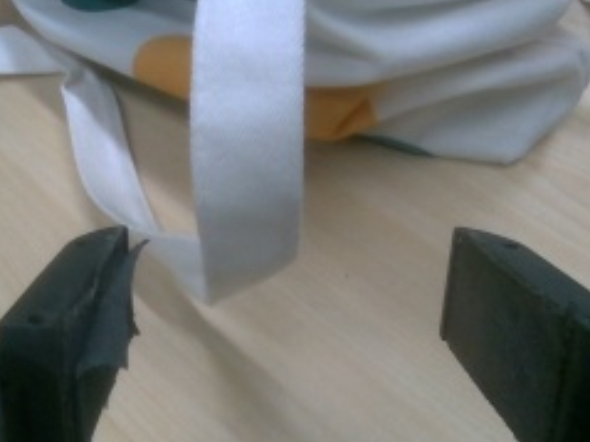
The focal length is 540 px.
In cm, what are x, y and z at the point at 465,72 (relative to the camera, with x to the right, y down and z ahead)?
(5.6, -4.9, 18.5)

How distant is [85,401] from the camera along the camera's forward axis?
0.070m

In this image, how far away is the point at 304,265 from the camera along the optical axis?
0.625ft

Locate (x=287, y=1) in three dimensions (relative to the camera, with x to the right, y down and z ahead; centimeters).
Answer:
(-0.2, -4.4, 10.8)

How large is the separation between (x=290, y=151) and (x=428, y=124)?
0.113 meters

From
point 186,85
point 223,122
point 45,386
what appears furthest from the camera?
point 186,85

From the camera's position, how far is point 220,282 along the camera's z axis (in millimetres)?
130

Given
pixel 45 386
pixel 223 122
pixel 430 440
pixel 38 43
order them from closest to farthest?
1. pixel 45 386
2. pixel 223 122
3. pixel 430 440
4. pixel 38 43

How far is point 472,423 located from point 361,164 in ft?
0.342

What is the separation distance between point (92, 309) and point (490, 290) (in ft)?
0.203

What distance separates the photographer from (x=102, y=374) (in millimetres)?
73

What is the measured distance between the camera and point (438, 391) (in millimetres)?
166

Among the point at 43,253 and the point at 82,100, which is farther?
the point at 82,100

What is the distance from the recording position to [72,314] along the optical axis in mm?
67

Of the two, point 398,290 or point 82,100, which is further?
point 82,100

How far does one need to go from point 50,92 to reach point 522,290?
226 mm

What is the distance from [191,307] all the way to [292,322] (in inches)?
1.34

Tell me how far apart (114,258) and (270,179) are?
0.129 feet

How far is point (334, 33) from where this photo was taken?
156 mm

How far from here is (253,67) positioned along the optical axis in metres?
0.109

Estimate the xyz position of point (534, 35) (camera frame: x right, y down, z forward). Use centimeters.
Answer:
(8.0, -6.2, 18.9)

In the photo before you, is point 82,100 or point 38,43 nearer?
point 82,100

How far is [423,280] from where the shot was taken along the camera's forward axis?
0.622ft
